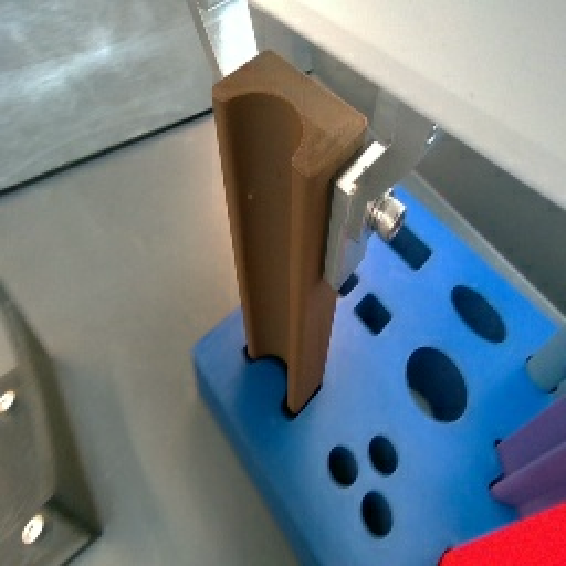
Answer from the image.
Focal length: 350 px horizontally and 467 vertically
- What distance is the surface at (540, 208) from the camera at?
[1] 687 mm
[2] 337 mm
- 2
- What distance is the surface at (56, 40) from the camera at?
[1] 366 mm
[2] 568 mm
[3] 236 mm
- 1
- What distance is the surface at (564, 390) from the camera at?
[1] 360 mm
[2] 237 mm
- 2
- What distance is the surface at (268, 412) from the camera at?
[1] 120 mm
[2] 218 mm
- 2
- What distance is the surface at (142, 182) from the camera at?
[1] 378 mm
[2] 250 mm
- 1
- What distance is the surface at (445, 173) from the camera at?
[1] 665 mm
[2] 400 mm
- 2
